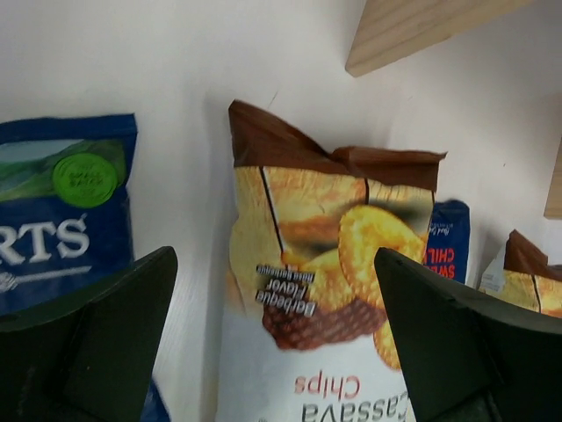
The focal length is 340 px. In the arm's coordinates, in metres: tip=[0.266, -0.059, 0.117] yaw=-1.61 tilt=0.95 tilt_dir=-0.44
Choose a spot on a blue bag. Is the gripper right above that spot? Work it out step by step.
Blue bag: pixel (450, 228)
Where the gripper would land: (205, 237)
Error right in the image ≈ 0.243 m
Error up in the image ≈ 0.004 m
Image right, in the arm's axes = (cos(yaw), sin(yaw)) = (cos(-1.61), sin(-1.61)) = (-0.039, -0.999)
Image up, in the arm's axes = (-sin(yaw), cos(yaw)) = (0.999, -0.039)
Move = error right * image right + error up * image up = 0.243 * (-0.039, -0.999) + 0.004 * (0.999, -0.039) = (-0.005, -0.243) m
New position = tip + move = (0.266, -0.059) + (-0.005, -0.243) = (0.261, -0.302) m
Distance to move = sqrt((-0.005)^2 + (-0.243)^2) = 0.243 m
Lined up (within 0.02 m)? 0.243 >= 0.02, so no
